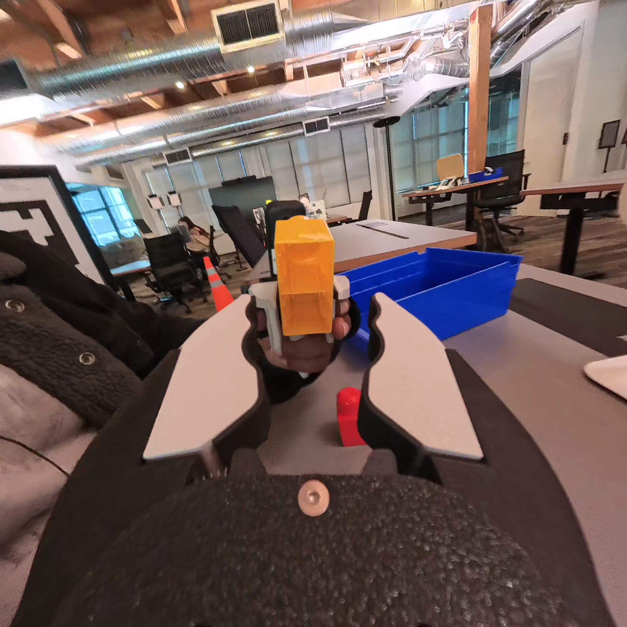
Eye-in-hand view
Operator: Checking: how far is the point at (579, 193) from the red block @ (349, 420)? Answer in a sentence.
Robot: The estimated distance from the red block @ (349, 420) to the point at (579, 193) is 2.35 m.
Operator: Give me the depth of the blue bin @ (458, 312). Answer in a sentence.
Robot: The blue bin @ (458, 312) lies at roughly 0.41 m from the camera.
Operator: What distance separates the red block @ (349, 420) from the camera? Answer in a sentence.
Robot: The distance between the lens and the red block @ (349, 420) is 0.27 m.
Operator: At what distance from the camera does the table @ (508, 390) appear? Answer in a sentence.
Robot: Along the camera's viewing axis, the table @ (508, 390) is 0.31 m out.
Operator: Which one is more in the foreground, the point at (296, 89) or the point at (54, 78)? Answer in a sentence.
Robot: Depth-wise, of the point at (296, 89) and the point at (54, 78), the nearer is the point at (54, 78).
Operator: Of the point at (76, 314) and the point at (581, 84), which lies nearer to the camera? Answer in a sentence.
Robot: Out of the point at (76, 314) and the point at (581, 84), closest to the camera is the point at (76, 314).
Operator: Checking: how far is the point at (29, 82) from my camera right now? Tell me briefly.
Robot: The point at (29, 82) sits 2.68 m from the camera.
